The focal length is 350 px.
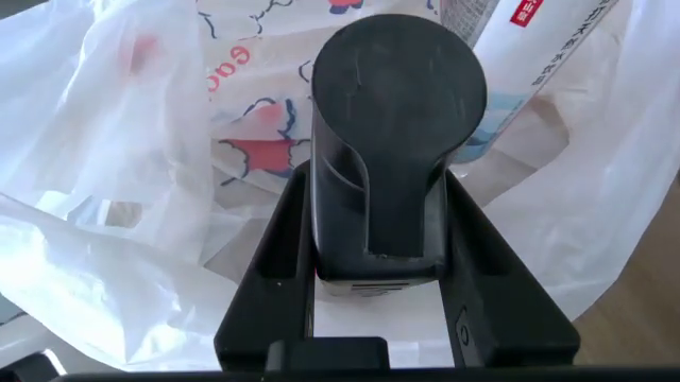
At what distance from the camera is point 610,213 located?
0.487 ft

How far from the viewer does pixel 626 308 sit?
0.209m

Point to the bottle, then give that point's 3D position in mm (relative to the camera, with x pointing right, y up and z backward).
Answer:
[531, 42], at (72, 55, -127)

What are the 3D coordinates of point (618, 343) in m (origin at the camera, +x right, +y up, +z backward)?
(0.162, -0.089, -0.198)

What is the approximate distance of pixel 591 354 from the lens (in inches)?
7.62

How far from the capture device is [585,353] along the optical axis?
0.195 metres

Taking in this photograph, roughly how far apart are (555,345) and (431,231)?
1.32 inches

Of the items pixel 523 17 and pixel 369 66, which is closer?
pixel 369 66

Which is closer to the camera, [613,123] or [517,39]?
[517,39]

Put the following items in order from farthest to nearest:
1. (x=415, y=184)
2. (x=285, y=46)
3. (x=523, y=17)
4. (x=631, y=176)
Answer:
(x=285, y=46) > (x=631, y=176) > (x=523, y=17) > (x=415, y=184)

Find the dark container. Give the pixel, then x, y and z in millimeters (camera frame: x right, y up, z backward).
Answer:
[398,127], at (11, 12, -64)

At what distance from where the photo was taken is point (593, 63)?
187 millimetres

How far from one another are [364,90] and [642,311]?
0.249 m

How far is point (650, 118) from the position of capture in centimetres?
16.0

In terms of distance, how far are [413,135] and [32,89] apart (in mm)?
152

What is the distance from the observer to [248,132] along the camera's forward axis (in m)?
0.220

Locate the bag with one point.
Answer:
(117, 158)

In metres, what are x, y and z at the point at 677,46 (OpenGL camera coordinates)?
(0.158, 0.068, -0.160)

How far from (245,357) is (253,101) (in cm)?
18.1

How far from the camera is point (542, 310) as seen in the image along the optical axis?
0.072 m
